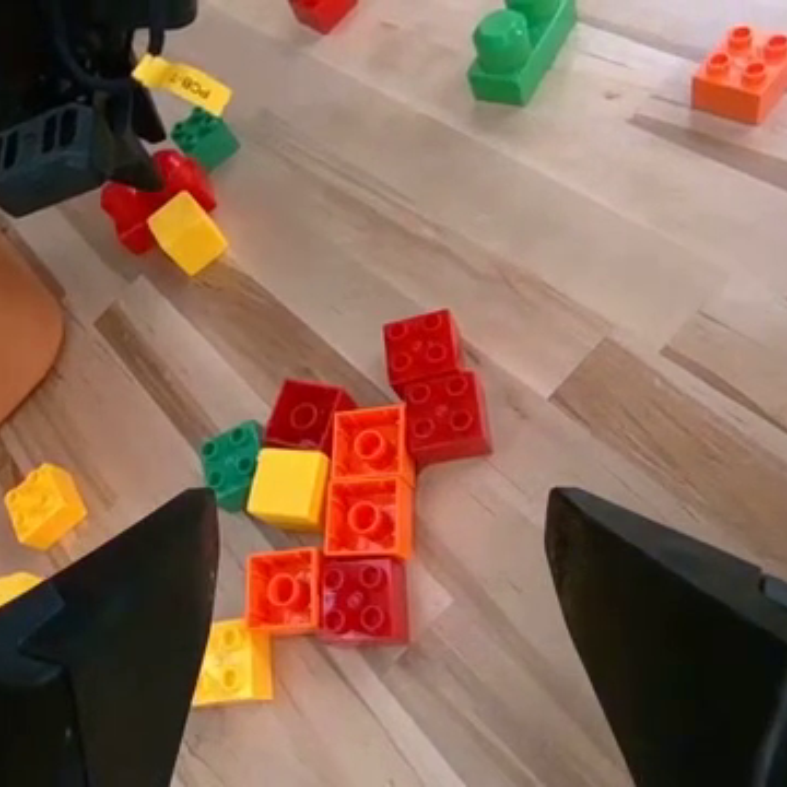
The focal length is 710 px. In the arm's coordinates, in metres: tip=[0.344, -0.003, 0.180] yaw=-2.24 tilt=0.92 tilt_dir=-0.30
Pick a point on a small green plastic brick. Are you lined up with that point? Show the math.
Small green plastic brick: at (521, 31)
Spot straight below the gripper: (571, 659)
Gap right in the picture ≈ 0.026 m (as if seen from straight overhead; perspective puts the point's pixel left of the landing spot)
Gap up in the picture ≈ 0.290 m
Picture right, in the arm's axes = (cos(yaw), sin(yaw)) = (cos(-2.24), sin(-2.24)) = (-0.620, -0.784)
Picture up, in the arm's axes = (-sin(yaw), cos(yaw)) = (0.784, -0.620)
Move = gap right * picture right + gap up * picture up = 0.026 * (-0.620, -0.784) + 0.290 * (0.784, -0.620) = (0.211, -0.200) m
New position = tip + move = (0.344, -0.003) + (0.211, -0.200) = (0.555, -0.203) m
Distance to move = sqrt(0.211^2 + (-0.200)^2) = 0.291 m
Lined up (within 0.02 m)? 0.291 >= 0.02, so no
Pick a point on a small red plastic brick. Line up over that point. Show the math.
Small red plastic brick: at (366, 580)
Spot straight below the gripper: (571, 659)
Gap right in the picture ≈ -0.072 m
Gap up in the picture ≈ 0.031 m
Picture right, in the arm's axes = (cos(yaw), sin(yaw)) = (cos(-2.24), sin(-2.24)) = (-0.620, -0.784)
Picture up, in the arm's axes = (-sin(yaw), cos(yaw)) = (0.784, -0.620)
Move = gap right * picture right + gap up * picture up = -0.072 * (-0.620, -0.784) + 0.031 * (0.784, -0.620) = (0.069, 0.037) m
New position = tip + move = (0.344, -0.003) + (0.069, 0.037) = (0.413, 0.034) m
Distance to move = sqrt(0.069^2 + 0.037^2) = 0.078 m
Lined up before moving (within 0.02 m)? 0.078 >= 0.02, so no
